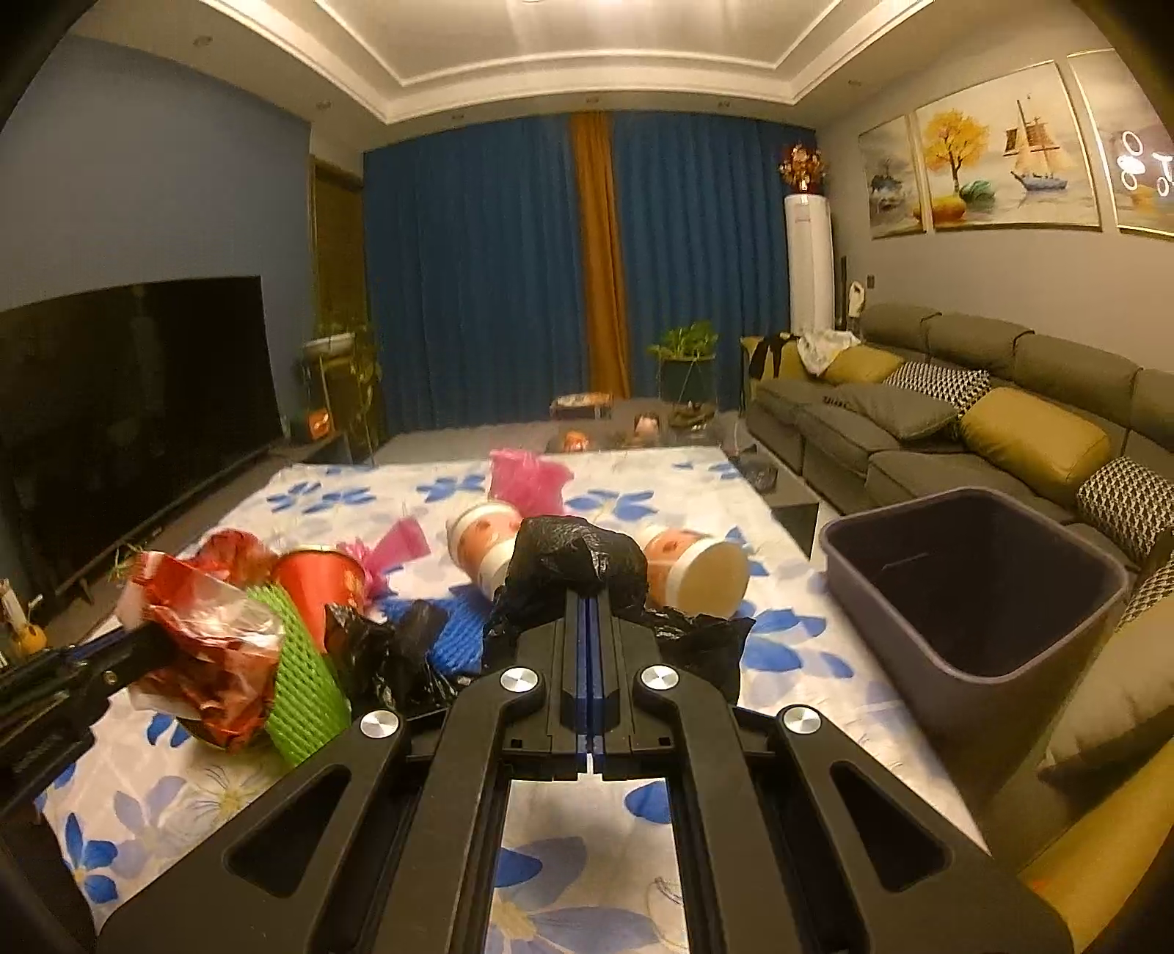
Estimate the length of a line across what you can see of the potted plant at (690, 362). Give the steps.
Actual span ≈ 17.5 cm
Edges: (658, 362), (713, 362)
Span in the image = 713 - 658 = 55 px
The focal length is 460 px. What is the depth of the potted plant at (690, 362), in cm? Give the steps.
Distance from the camera = focal length * actual span / span in the image = 460 * 17.5 / 55 = 146.4 cm
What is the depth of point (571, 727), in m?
0.07
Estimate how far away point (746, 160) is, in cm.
267.0
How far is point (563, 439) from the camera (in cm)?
135.8
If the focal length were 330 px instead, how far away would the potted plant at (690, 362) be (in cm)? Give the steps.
Distance from the camera = focal length * actual span / span in the image = 330 * 17.5 / 55 = 105.0 cm
